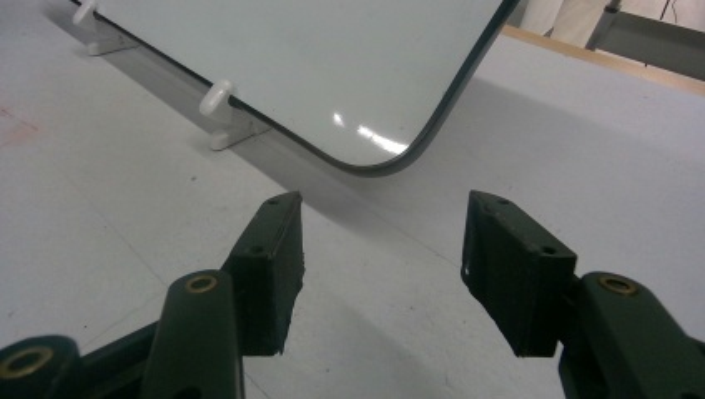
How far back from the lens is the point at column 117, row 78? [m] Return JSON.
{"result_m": 0.266}

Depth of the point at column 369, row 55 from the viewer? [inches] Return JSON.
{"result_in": 6.8}

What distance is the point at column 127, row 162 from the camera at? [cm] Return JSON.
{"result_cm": 20.5}

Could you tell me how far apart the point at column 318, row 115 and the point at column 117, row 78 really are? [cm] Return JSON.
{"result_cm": 18.8}

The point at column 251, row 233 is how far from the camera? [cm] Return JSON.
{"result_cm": 7.9}

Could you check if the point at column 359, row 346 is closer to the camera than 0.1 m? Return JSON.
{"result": false}

